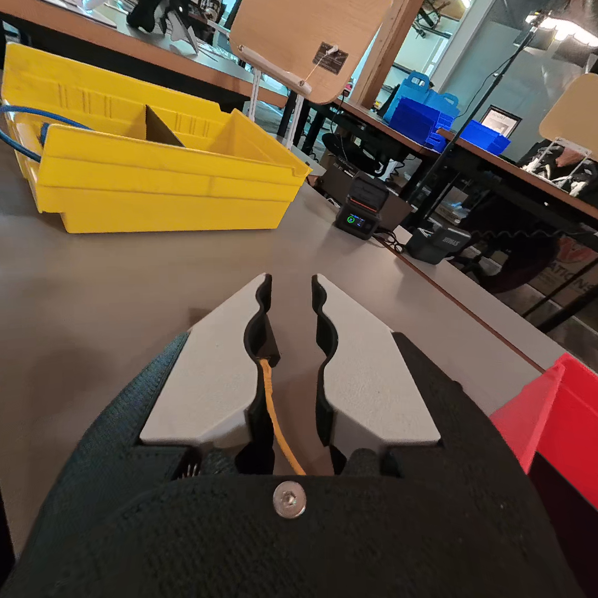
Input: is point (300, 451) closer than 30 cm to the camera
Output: yep
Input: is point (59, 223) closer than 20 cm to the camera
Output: nope
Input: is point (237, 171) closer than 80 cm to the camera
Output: yep
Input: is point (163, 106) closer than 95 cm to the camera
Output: yep
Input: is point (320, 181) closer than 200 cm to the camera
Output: yep
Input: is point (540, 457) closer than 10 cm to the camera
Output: nope
